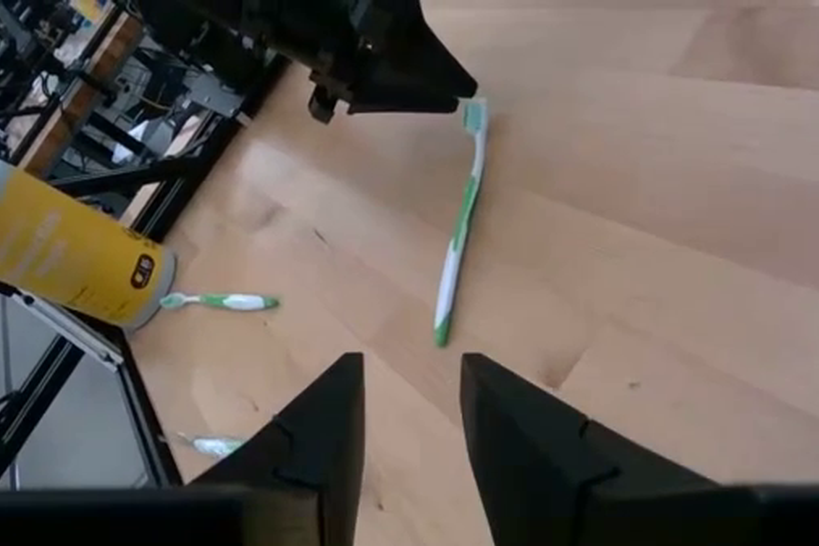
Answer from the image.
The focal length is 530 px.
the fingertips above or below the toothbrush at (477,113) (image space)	Below.
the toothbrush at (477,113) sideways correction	Right: 7 centimetres.
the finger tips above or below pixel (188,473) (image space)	Above.
